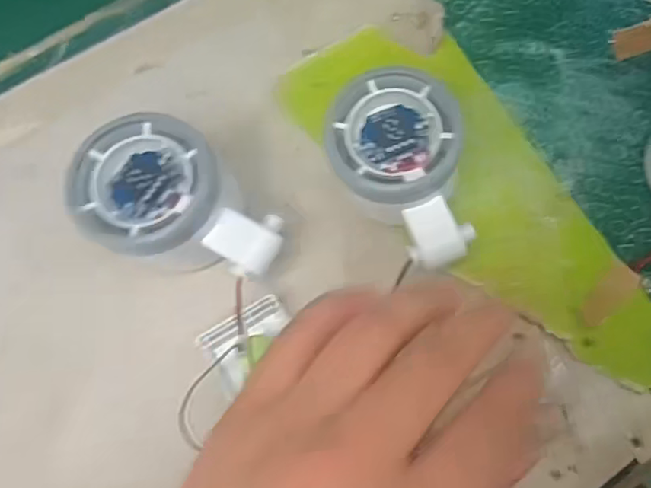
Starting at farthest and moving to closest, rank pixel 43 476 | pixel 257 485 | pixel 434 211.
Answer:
pixel 43 476
pixel 434 211
pixel 257 485

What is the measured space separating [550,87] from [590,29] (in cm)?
4.2

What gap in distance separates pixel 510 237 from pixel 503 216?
1.1 cm

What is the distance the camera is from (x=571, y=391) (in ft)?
0.83

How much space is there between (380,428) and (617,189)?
0.637 feet

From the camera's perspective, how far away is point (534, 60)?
295 millimetres

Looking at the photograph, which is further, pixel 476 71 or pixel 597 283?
pixel 476 71

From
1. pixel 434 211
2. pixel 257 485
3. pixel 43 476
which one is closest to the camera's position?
pixel 257 485

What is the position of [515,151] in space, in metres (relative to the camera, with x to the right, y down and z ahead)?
(0.097, -0.047, 0.285)

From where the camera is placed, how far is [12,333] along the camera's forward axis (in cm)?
30.5

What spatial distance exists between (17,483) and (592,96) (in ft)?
1.04

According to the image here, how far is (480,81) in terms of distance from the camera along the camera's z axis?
11.59 inches

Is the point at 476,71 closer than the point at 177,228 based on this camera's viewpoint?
No

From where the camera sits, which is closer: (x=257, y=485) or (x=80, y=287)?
(x=257, y=485)

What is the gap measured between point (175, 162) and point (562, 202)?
0.18m

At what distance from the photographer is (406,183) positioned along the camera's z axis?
239mm

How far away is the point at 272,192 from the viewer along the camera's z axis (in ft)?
0.98

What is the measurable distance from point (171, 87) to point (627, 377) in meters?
0.26

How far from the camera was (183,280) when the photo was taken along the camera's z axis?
297 millimetres

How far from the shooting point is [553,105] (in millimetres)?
288

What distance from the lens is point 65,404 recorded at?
292mm

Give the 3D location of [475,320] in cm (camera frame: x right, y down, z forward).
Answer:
(4.5, 2.2, 16.9)

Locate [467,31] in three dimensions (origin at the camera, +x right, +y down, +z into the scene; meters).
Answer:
(0.076, -0.113, 0.302)
